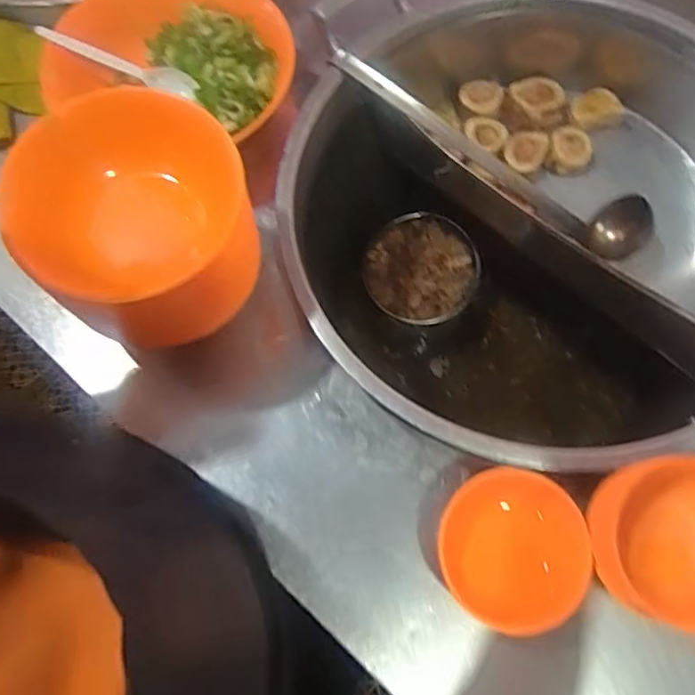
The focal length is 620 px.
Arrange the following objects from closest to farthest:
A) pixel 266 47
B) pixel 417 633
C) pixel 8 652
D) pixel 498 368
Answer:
pixel 8 652 < pixel 417 633 < pixel 266 47 < pixel 498 368

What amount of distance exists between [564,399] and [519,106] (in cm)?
36.8

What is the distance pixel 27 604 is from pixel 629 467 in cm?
37.4

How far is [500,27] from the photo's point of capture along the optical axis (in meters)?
0.622

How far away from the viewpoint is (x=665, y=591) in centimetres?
40.3

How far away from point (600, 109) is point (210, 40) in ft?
1.346

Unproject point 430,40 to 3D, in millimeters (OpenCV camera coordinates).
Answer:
(85, -314, 614)

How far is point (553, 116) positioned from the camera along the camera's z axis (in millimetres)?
661

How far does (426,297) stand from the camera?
2.550 ft

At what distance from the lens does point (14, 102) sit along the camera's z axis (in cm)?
63.9

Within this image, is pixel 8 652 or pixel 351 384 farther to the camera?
pixel 351 384

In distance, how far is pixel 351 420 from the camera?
1.701 feet

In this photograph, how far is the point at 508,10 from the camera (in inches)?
23.63

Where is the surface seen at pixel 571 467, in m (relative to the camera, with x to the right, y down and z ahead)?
(0.165, 0.088, 0.443)

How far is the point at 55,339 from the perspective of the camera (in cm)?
58.4

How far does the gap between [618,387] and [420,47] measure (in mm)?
473

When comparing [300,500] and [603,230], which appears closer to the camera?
[300,500]

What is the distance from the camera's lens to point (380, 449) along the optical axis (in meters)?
0.512

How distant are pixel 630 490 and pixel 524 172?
0.368 m

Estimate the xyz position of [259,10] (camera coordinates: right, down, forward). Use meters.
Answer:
(-0.082, -0.320, 0.579)

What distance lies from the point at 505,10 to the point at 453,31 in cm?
5.5

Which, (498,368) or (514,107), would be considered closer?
(514,107)

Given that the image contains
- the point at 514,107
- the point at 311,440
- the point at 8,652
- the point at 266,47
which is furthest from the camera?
the point at 514,107
